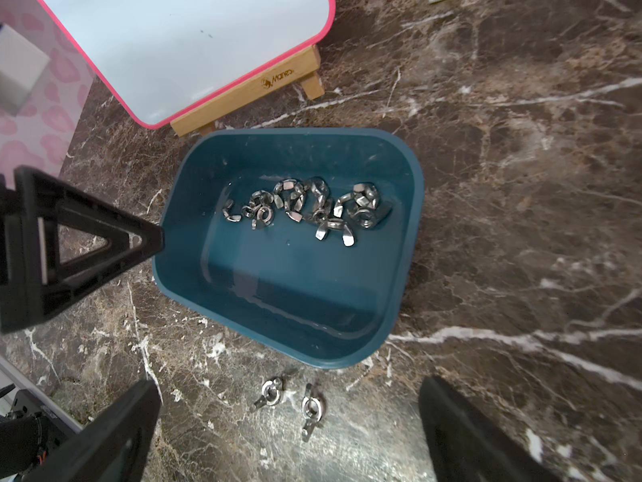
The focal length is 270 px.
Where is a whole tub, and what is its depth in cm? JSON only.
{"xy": [304, 293], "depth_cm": 26.0}
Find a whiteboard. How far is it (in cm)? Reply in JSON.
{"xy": [170, 52], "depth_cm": 29.6}
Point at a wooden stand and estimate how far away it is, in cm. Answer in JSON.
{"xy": [299, 67], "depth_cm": 26.9}
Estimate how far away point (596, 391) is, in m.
0.163
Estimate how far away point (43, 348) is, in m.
0.457
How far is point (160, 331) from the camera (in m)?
0.342
